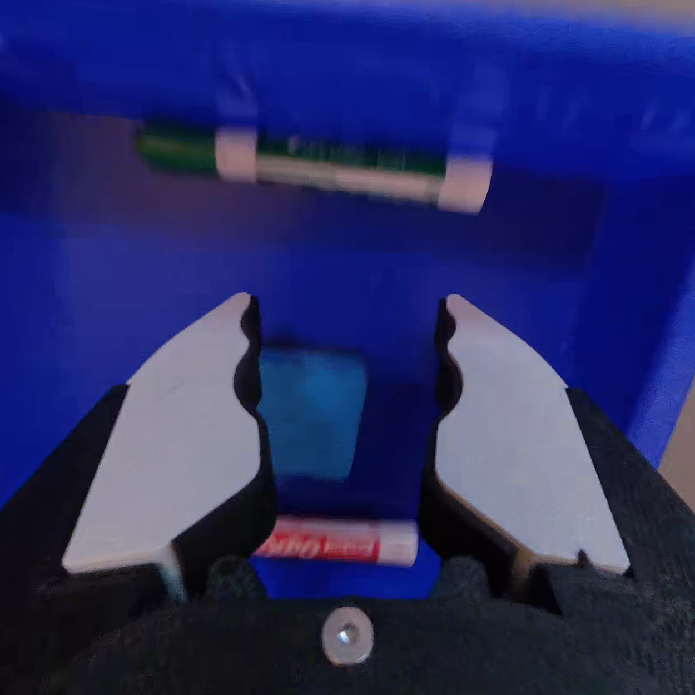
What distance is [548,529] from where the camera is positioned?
66 mm

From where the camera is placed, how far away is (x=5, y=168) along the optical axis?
163 mm

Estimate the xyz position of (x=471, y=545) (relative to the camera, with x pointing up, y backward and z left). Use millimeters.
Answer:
(-30, -70, -19)

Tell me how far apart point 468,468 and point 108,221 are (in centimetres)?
16.3

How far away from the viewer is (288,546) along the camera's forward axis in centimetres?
20.5

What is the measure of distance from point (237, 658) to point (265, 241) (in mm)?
148

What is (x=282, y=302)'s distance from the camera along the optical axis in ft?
0.606

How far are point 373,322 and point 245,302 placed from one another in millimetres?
80

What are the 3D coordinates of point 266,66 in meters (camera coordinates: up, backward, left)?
(0.057, -0.089, 0.016)

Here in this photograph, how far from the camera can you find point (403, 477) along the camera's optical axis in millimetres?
218

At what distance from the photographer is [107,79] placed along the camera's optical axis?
0.110m

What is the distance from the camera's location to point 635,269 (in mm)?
158

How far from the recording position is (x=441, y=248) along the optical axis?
0.178m

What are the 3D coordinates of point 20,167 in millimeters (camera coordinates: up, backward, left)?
(67, -163, 120)

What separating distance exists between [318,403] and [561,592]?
126 mm

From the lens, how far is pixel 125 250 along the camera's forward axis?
17.5 cm
